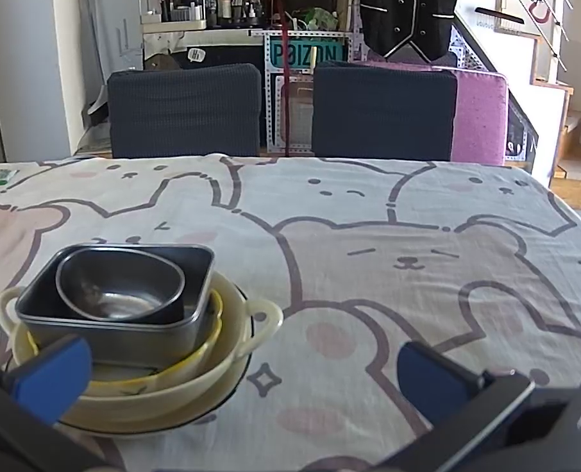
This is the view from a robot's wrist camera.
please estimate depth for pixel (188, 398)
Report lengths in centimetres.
29.3 centimetres
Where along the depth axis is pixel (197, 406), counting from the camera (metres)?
0.301 metres
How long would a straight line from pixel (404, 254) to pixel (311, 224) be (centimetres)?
13.0 centimetres
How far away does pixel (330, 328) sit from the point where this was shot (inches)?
17.2 inches
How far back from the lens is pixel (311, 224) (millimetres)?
617 millimetres
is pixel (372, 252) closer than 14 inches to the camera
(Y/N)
N
